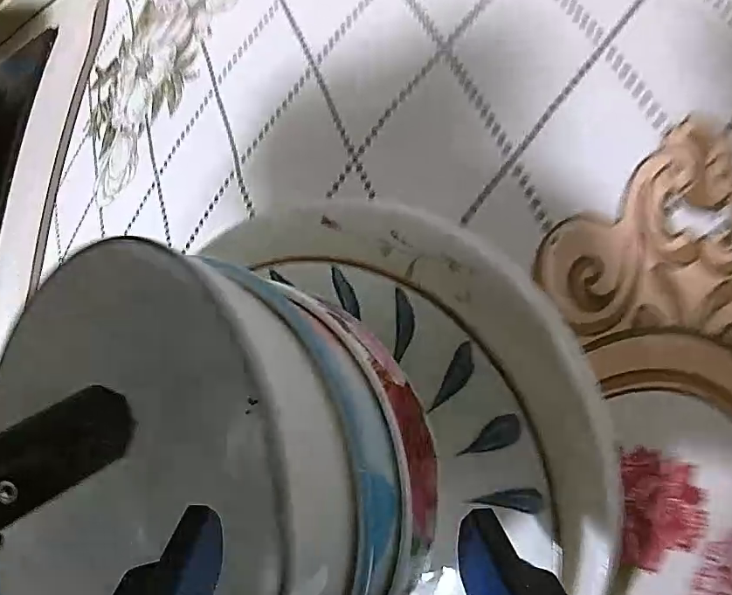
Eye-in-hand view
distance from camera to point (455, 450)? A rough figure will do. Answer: Looks like 16cm.
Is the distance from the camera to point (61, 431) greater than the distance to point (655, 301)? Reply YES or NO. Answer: NO
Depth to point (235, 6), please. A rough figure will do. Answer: About 29cm from the camera.
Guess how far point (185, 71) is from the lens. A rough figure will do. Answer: About 30cm.
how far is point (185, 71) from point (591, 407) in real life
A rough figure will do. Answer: I get 29cm.
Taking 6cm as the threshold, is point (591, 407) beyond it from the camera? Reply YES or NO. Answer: YES
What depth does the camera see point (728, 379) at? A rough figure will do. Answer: It's roughly 15cm from the lens.
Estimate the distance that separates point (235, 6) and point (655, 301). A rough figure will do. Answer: It comes to 27cm.
